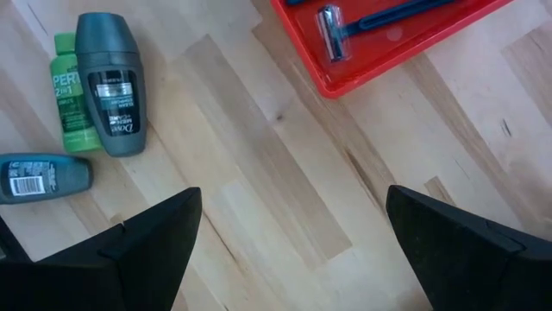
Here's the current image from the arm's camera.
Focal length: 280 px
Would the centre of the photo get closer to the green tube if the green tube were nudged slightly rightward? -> yes
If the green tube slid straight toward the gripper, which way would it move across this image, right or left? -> right
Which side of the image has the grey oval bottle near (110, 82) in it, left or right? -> left
